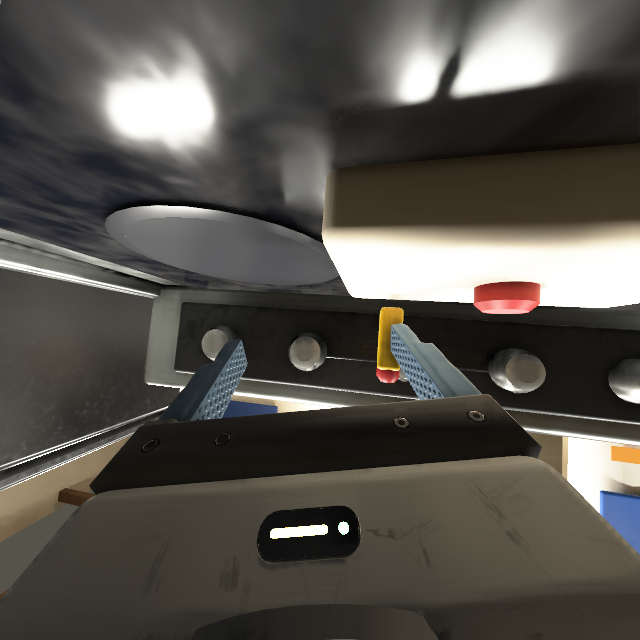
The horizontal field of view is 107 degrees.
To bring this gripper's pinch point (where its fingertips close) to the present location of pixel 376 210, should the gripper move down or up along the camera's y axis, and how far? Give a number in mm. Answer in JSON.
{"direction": "up", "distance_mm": 56}

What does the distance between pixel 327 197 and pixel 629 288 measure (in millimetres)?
147

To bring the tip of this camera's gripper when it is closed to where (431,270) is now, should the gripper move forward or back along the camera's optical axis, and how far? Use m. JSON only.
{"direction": "back", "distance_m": 0.055}

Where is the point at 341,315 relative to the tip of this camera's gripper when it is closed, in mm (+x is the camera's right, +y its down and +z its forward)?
(37, -24, 229)

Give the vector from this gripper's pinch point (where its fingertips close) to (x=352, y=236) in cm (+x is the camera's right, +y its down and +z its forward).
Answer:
(1.4, -4.8, -7.6)

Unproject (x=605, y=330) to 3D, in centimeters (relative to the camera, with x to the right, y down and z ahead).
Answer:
(40.1, 1.5, 33.4)

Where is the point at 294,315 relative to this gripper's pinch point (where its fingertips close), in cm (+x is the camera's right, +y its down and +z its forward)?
(-4.1, -2.5, 24.1)

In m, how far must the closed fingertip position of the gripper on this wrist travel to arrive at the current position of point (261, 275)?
0.128

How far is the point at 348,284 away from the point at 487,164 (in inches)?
3.45

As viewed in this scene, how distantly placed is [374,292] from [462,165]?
0.094 meters

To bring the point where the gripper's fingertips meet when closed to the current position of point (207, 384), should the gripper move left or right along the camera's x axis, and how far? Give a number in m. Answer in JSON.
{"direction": "left", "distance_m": 0.053}

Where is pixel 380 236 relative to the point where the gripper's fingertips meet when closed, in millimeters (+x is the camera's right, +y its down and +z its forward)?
(24, -47, -78)

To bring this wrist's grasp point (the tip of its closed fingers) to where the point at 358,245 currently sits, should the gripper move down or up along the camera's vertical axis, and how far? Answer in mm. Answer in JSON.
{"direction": "up", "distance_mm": 45}

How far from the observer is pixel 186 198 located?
0.120 metres

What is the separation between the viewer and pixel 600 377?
330 mm

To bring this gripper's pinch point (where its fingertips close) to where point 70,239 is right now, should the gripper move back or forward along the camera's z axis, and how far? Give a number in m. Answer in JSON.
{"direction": "forward", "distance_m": 0.035}

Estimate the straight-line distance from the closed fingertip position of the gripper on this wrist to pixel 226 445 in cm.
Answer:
10.2

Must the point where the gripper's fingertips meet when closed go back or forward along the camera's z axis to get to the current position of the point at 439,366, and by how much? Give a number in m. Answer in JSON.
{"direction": "back", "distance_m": 0.054}

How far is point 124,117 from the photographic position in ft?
0.245

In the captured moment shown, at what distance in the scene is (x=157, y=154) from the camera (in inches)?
3.54
